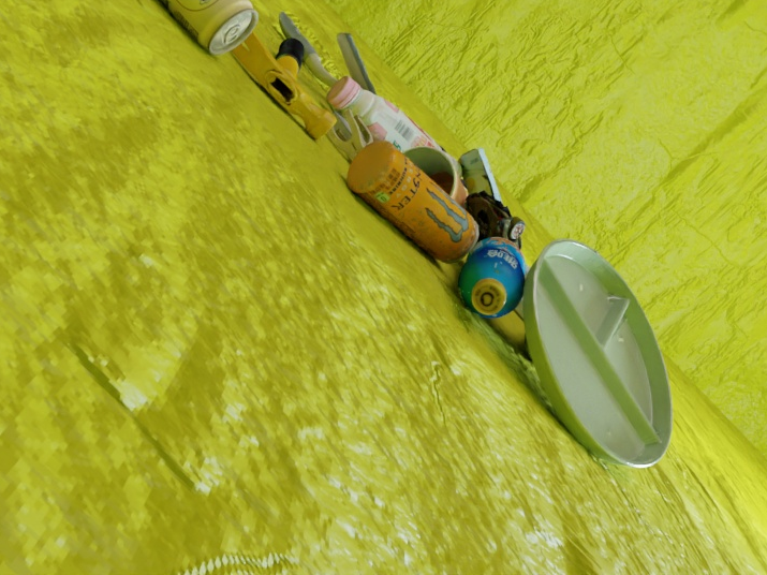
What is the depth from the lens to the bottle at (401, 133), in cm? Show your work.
Edge pixels: (326, 95), (457, 179)
Actual size across the view: about 19.5 cm
Size in pixels = sqrt((457 - 326)^2 + (179 - 95)^2) = 156 px
Focal length: about 980 px
Distance = focal length * actual size / size in pixels = 980 * 19.5 / 156 = 122.5 cm
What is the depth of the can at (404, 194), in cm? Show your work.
Edge pixels: (356, 155), (470, 249)
Actual size across the view: about 14.4 cm
Size in pixels = sqrt((470 - 356)^2 + (249 - 155)^2) = 148 px
Distance = focal length * actual size / size in pixels = 980 * 14.4 / 148 = 95.4 cm
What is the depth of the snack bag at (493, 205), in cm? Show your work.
Edge pixels: (464, 153), (516, 248)
Actual size across the view: about 14.2 cm
Size in pixels = sqrt((516 - 464)^2 + (248 - 153)^2) = 108 px
Distance = focal length * actual size / size in pixels = 980 * 14.2 / 108 = 128.9 cm
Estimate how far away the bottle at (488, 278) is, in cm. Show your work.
Edge pixels: (492, 237), (492, 318)
Actual size across the view: about 8.0 cm
Size in pixels = 318 - 237 = 81 px
Distance = focal length * actual size / size in pixels = 980 * 8.0 / 81 = 96.8 cm
